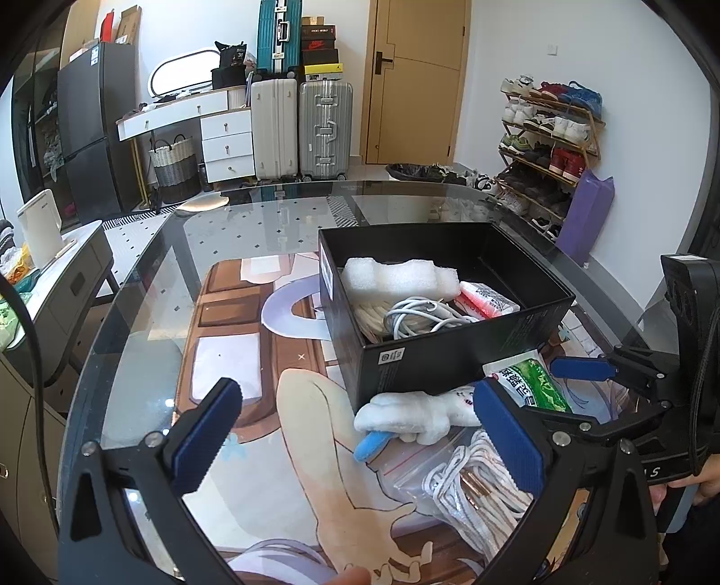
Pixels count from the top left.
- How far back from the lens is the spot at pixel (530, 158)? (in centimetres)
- 126 cm
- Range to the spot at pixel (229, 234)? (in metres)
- 0.36 m
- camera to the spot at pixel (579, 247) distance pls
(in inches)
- 44 in
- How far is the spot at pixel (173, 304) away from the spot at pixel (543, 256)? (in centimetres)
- 52 cm
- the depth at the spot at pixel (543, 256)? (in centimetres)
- 38 cm
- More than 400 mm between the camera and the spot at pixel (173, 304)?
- No
